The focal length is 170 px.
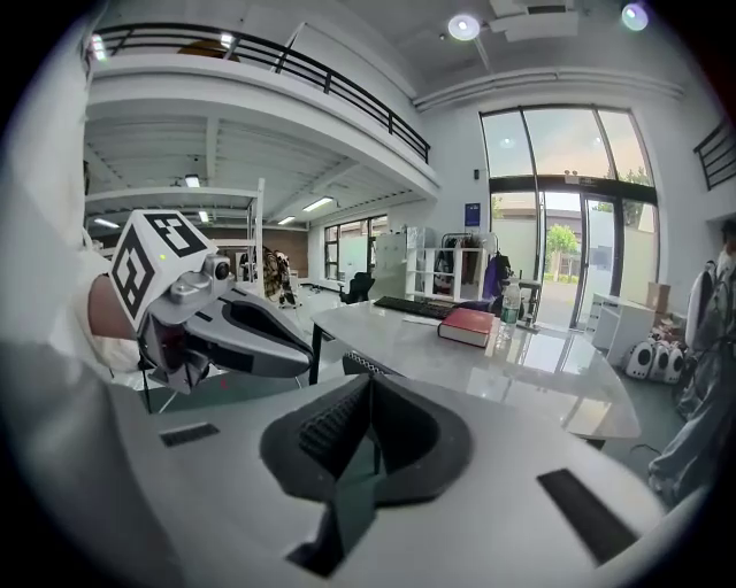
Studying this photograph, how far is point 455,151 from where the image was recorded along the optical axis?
2.995m

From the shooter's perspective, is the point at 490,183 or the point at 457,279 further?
the point at 490,183

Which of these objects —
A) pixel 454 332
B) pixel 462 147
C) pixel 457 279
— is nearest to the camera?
pixel 454 332

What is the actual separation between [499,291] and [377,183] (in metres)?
3.290

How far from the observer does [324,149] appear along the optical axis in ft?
7.366

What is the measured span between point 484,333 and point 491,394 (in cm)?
24.0

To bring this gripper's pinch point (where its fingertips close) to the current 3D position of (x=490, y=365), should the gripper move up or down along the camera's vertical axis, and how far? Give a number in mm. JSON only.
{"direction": "down", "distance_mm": 166}

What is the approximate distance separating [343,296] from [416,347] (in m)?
3.307

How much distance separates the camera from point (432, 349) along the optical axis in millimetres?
517

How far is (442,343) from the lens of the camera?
0.552 m

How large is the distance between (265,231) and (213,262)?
20.920 feet

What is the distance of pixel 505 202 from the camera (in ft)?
9.212

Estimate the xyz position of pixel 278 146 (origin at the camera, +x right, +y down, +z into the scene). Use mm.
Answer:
(-1328, -2112, 1985)

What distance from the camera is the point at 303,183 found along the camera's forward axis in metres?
3.365

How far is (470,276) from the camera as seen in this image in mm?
2863

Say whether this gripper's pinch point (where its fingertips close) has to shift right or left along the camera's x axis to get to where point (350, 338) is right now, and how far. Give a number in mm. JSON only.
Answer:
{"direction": "left", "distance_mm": 57}

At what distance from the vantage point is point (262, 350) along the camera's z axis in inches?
4.40

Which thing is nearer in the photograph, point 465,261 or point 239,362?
point 239,362

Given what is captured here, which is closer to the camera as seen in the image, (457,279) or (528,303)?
(457,279)

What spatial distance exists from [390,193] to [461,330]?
4.446 m

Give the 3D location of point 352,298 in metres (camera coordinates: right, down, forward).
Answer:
(-0.330, 0.199, 3.581)

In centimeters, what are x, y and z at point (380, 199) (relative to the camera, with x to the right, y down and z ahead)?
(32.4, -247.7, 451.0)

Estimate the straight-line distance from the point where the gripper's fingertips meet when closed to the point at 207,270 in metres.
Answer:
0.160

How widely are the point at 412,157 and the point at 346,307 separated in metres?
2.996

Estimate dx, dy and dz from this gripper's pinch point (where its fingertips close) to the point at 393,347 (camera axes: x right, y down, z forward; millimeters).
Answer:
(88, 136, 430)

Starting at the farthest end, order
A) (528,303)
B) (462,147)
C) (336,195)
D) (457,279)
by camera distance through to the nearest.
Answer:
(336,195), (462,147), (528,303), (457,279)

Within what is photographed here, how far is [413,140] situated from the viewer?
9.759ft
